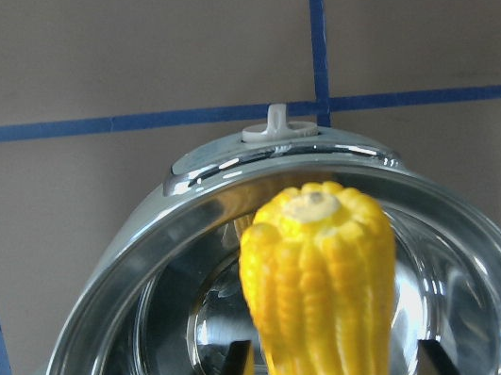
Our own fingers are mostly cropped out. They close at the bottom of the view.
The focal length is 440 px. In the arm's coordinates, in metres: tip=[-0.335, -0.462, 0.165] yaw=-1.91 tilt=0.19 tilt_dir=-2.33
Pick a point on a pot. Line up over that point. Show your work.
Pot: at (155, 321)
Where the gripper would land: (329, 356)
Error right in the picture ≈ -0.081 m
Error up in the picture ≈ -0.030 m (as if seen from straight overhead; perspective puts the point's pixel above the landing spot)
Picture right, in the arm's axes = (cos(yaw), sin(yaw)) = (cos(-1.91), sin(-1.91)) = (-0.333, -0.943)
Picture up, in the arm's axes = (-sin(yaw), cos(yaw)) = (0.943, -0.333)
Move = error right × picture right + error up × picture up = -0.081 × (-0.333, -0.943) + (-0.030) × (0.943, -0.333) = (-0.001, 0.086) m
Target = tip + move = (-0.335, -0.462) + (-0.001, 0.086) = (-0.336, -0.376) m
Distance to move = √((-0.001)² + 0.086²) = 0.086 m
Lined up before the move (within 0.02 m)? 0.086 ≥ 0.02, so no
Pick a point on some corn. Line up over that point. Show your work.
Corn: at (318, 247)
Where the gripper would land: (329, 356)
Error right in the picture ≈ -0.004 m
Error up in the picture ≈ 0.042 m
Picture right, in the arm's axes = (cos(yaw), sin(yaw)) = (cos(-1.91), sin(-1.91)) = (-0.333, -0.943)
Picture up, in the arm's axes = (-sin(yaw), cos(yaw)) = (0.943, -0.333)
Move = error right × picture right + error up × picture up = -0.004 × (-0.333, -0.943) + 0.042 × (0.943, -0.333) = (0.041, -0.010) m
Target = tip + move = (-0.335, -0.462) + (0.041, -0.010) = (-0.294, -0.472) m
Distance to move = √(0.041² + (-0.010)²) = 0.042 m
Lined up before the move (within 0.02 m)? 0.042 ≥ 0.02, so no
